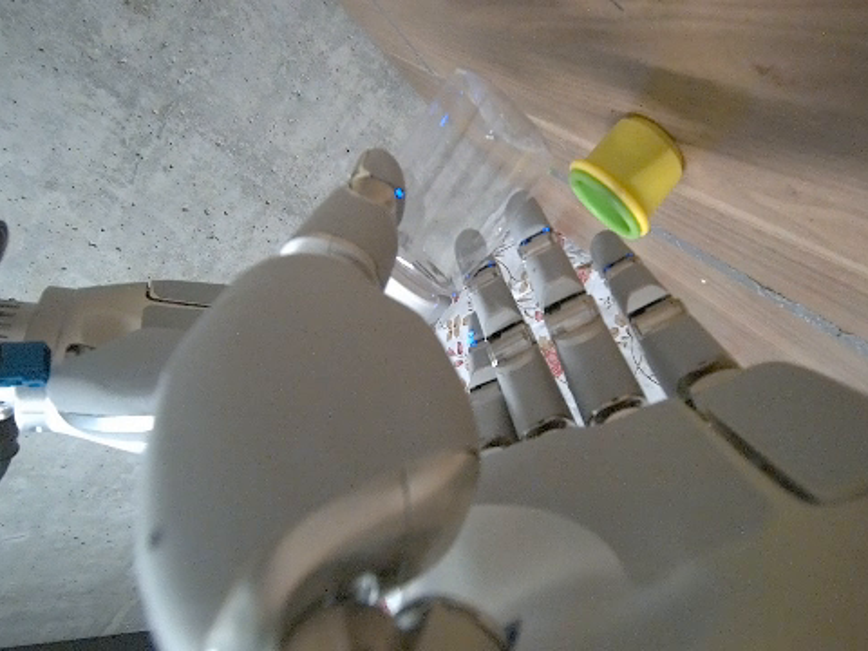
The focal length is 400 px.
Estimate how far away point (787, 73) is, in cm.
12.2
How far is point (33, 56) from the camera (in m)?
0.499
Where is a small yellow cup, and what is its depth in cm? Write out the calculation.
Location: (624, 178)
Endpoints: (600, 143), (660, 203)
Apparent size = √((660 − 600)² + (203 − 143)²) = 85 px
True size ≈ 4.2 cm
Distance from the camera = focal length × true size / apparent size = 400 × 4.2 / 85 = 19.8 cm
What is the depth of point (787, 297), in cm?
23.9
